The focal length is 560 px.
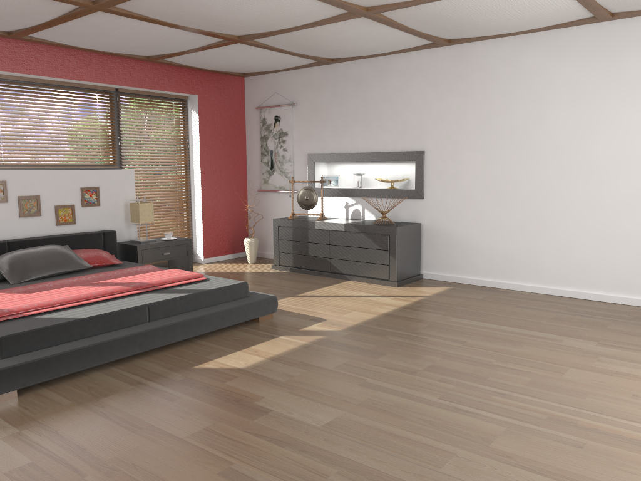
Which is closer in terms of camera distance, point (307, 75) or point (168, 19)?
point (168, 19)

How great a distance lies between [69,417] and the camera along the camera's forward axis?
2706 mm

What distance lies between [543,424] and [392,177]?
13.7 ft

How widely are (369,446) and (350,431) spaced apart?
0.52 ft

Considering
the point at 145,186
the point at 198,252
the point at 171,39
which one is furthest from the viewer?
the point at 198,252

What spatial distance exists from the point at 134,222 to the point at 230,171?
1.76 meters

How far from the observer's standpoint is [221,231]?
23.9ft

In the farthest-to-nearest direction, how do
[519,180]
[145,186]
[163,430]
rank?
[145,186]
[519,180]
[163,430]

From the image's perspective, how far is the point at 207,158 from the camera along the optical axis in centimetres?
703

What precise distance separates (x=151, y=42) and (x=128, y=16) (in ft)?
2.31

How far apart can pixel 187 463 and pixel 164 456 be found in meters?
0.13

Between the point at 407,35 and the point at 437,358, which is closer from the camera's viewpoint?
the point at 437,358

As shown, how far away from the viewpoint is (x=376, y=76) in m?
6.15

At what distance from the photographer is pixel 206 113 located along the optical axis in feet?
22.9

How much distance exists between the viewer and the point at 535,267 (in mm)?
5280

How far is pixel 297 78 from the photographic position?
22.5 ft

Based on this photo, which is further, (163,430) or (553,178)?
(553,178)

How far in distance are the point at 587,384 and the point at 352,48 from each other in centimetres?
361

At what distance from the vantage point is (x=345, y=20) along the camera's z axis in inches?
174

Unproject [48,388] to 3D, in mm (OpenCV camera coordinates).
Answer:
(-1502, 817, 3065)

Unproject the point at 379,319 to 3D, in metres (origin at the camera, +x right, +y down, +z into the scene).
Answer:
(0.47, 0.63, 4.42)

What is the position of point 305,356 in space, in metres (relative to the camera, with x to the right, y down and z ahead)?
(-0.09, 0.74, 3.55)

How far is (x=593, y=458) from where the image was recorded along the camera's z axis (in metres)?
2.28
